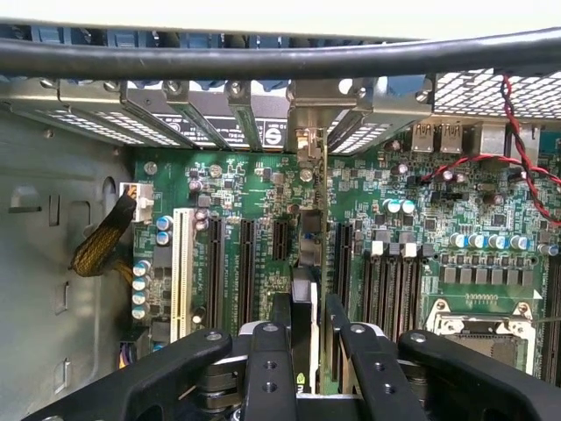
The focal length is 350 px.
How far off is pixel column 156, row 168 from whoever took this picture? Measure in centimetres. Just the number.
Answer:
22.2
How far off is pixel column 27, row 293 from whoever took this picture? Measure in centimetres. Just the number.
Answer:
14.1
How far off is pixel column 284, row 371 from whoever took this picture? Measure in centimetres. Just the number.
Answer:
8.3
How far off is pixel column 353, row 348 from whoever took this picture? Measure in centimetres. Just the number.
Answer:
9.6
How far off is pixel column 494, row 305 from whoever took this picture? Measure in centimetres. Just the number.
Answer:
22.8
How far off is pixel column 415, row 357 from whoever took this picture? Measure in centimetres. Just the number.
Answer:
9.8
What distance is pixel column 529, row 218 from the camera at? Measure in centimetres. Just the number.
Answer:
22.6
